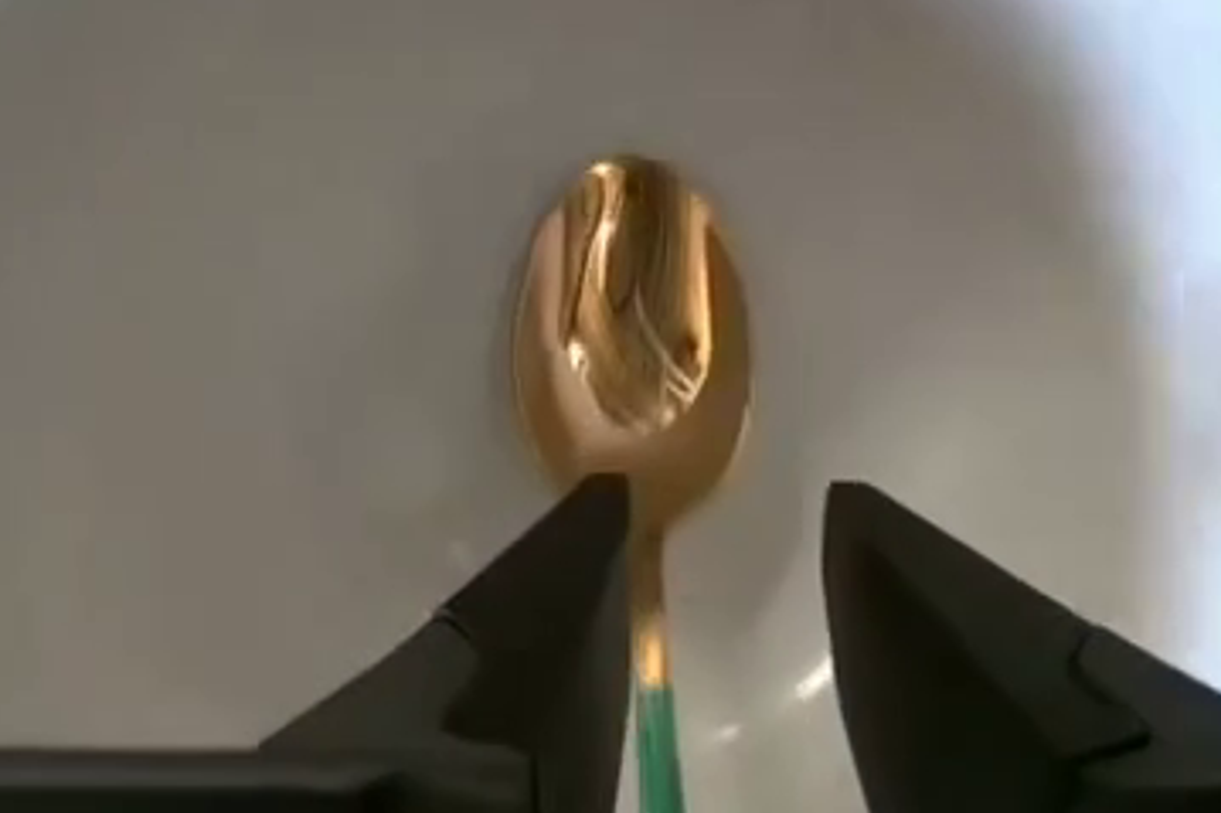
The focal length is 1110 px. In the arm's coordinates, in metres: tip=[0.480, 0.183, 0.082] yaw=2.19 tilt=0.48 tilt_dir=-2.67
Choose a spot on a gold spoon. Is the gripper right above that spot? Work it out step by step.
Gold spoon: pixel (620, 341)
Where the gripper would land: (684, 518)
Error right in the picture ≈ -0.010 m
Error up in the picture ≈ 0.026 m
Picture right, in the arm's axes = (cos(yaw), sin(yaw)) = (cos(2.19), sin(2.19)) = (-0.580, 0.814)
Picture up, in the arm's axes = (-sin(yaw), cos(yaw)) = (-0.814, -0.580)
Move = error right × picture right + error up × picture up = -0.010 × (-0.580, 0.814) + 0.026 × (-0.814, -0.580) = (-0.015, -0.023) m
Goal = tip + move = (0.480, 0.183) + (-0.015, -0.023) = (0.465, 0.160) m
Length of the move = √((-0.015)² + (-0.023)²) = 0.027 m
Lined up (within 0.02 m)? 0.027 ≥ 0.02, so no
